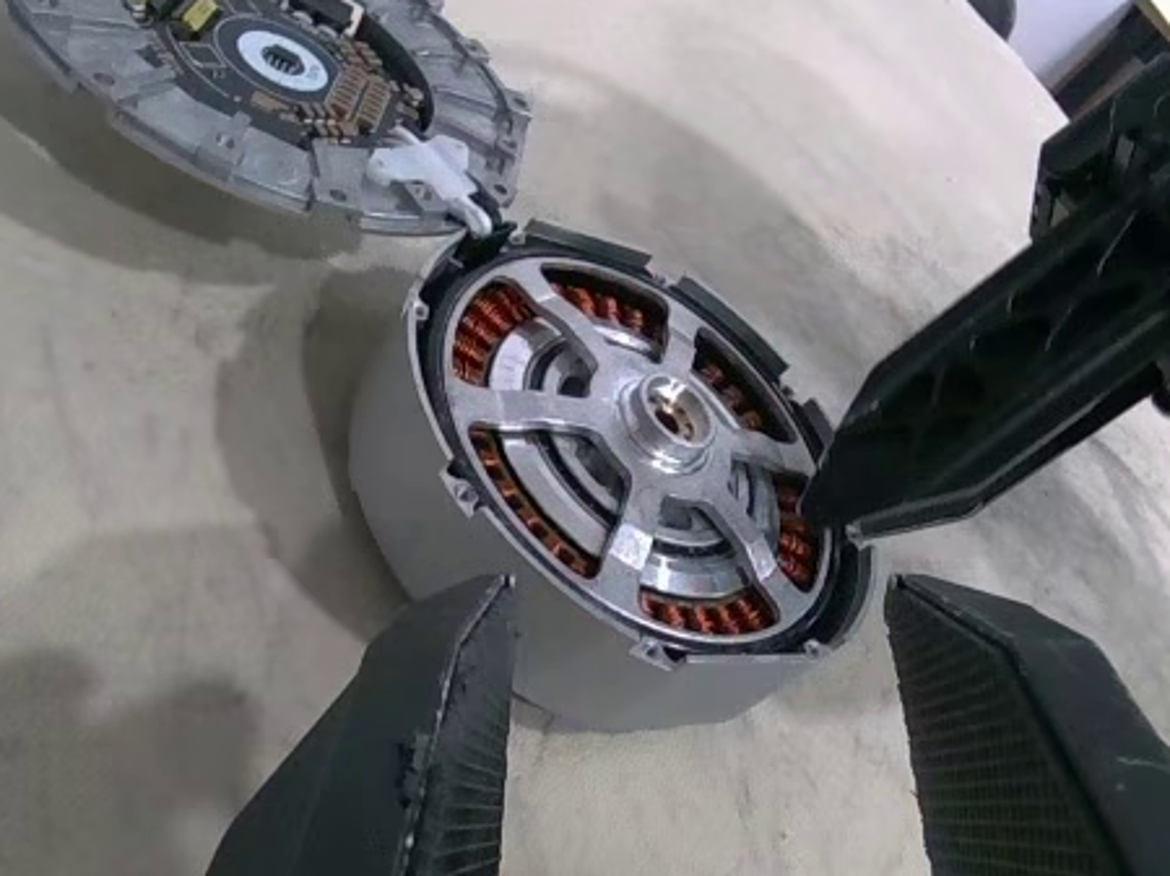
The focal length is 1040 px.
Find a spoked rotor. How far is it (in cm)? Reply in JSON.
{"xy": [638, 461], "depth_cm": 16.0}
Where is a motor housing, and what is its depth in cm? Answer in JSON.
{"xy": [414, 502], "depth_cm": 14.2}
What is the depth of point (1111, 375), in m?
0.161
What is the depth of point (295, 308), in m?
0.172
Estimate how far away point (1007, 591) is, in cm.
25.7
